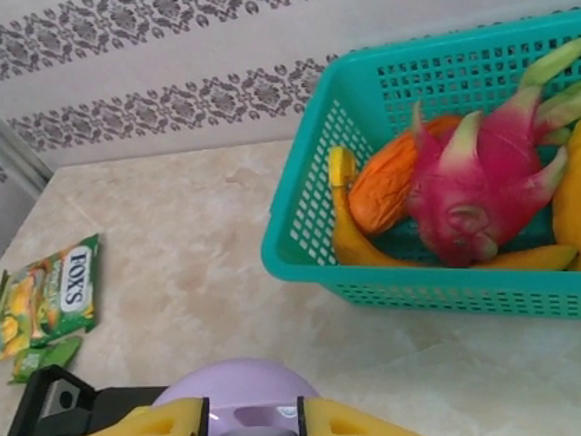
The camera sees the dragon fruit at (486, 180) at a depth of 402 millimetres.
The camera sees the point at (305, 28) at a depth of 544 millimetres.
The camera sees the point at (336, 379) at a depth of 450 millimetres.
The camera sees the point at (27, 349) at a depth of 590 millimetres.
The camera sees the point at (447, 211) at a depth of 409 millimetres.
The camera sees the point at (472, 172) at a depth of 402 millimetres.
